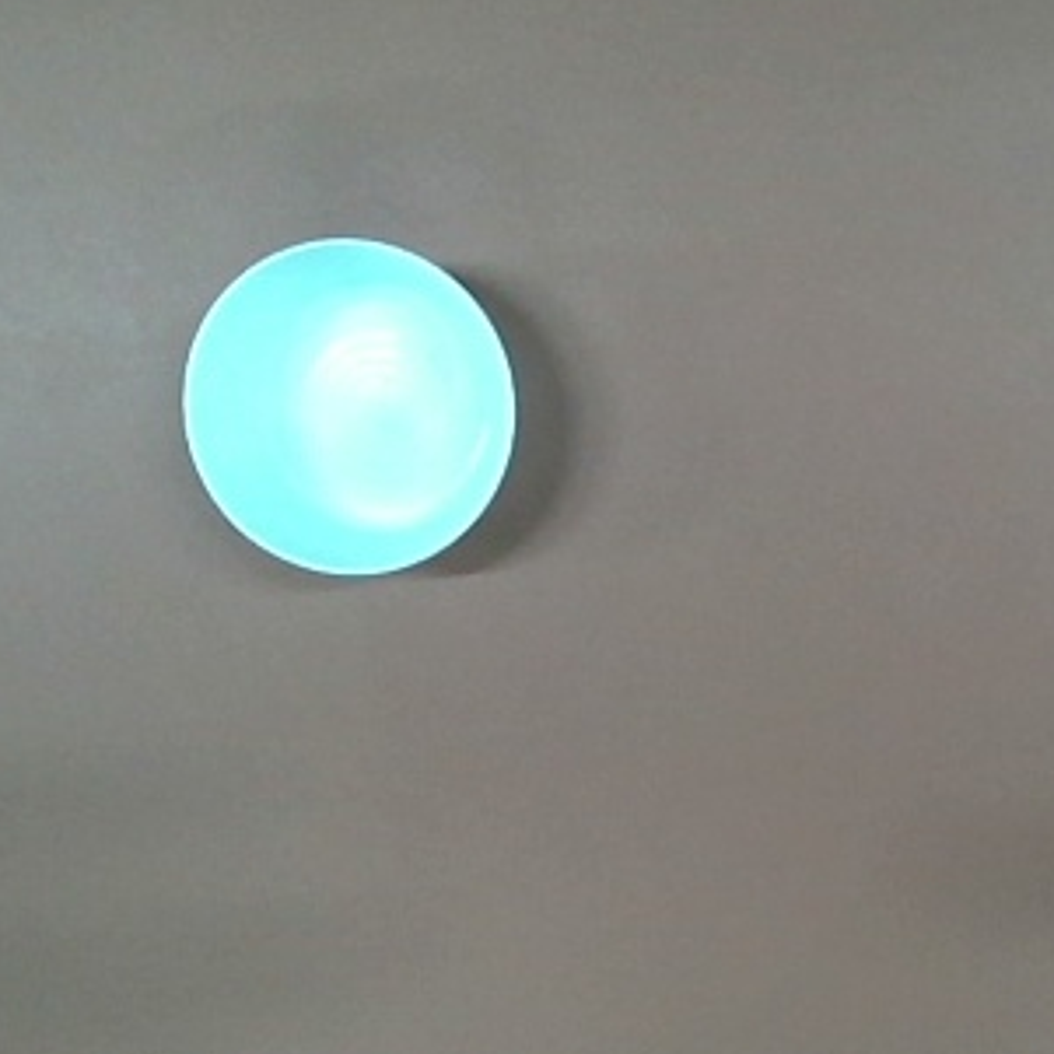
Q: How much is the width of the blue bowl?
[A] 11.3in
[B] 3.1in
[C] 4.8in
[D] 7.3in
A: C
Q: What's the distance from my viewpoint to the blue bowl?
[A] 11.6in
[B] 36.0in
[C] 20.4in
[D] 63.3in
A: C
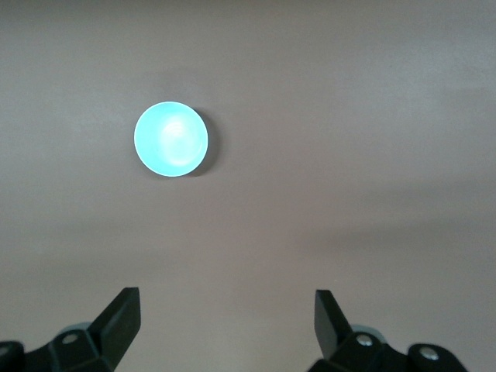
Q: What's the distance from my viewpoint to the blue bowl?
[A] 6.1in
[B] 20.3in
[C] 11.2in
[D] 37.0in
A: B
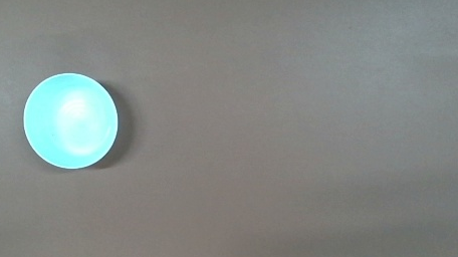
Q: What's the distance from my viewpoint to the light blue bowl?
[A] 31.1in
[B] 20.6in
[C] 13.7in
A: B
